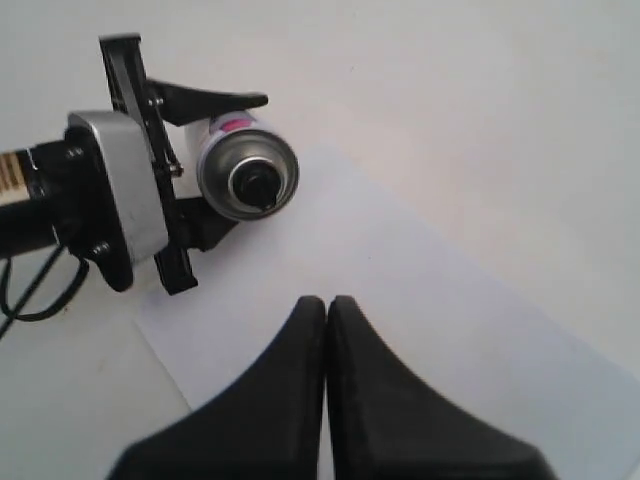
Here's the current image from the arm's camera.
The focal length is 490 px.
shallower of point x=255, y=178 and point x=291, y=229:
point x=255, y=178
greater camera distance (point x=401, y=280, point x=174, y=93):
point x=401, y=280
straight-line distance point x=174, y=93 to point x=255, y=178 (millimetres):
79
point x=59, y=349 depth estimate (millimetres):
420
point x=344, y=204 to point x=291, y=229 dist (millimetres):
48
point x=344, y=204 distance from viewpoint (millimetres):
404
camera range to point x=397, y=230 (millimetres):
380
